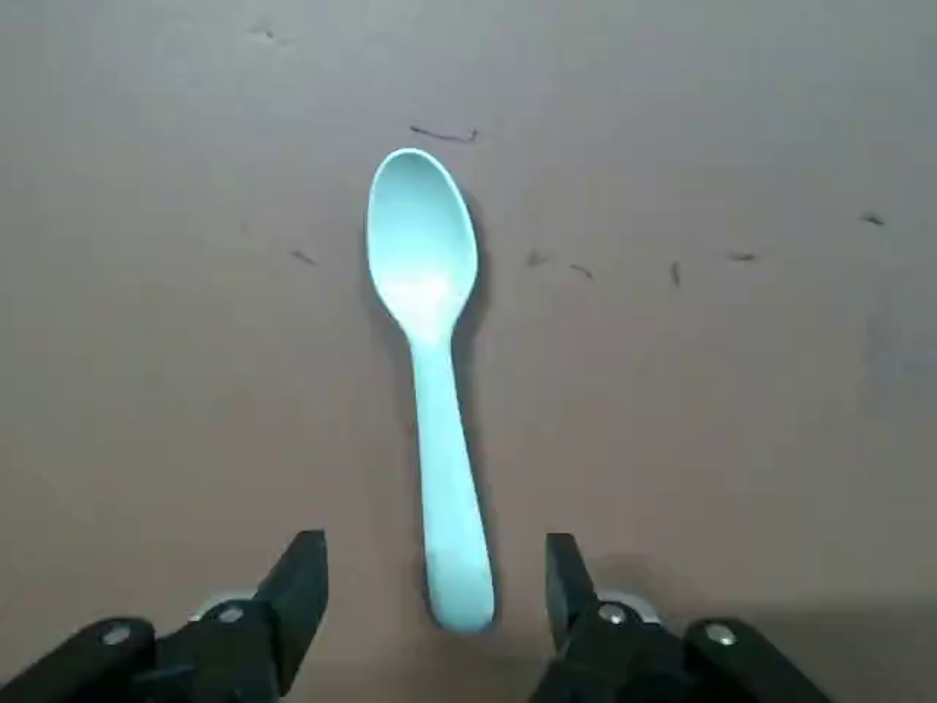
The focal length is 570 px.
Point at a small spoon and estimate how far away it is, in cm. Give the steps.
Pixel: (429, 368)
Edges: (407, 148), (476, 631)
Size in the image = sqrt((476 - 407)**2 + (631 - 148)**2) = 488 px
Real size ~ 15.3 cm
Depth = focal length * real size / size in the image = 570 * 15.3 / 488 = 17.9 cm
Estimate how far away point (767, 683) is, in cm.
8.5
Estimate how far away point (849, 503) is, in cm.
16.8
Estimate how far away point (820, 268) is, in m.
0.159
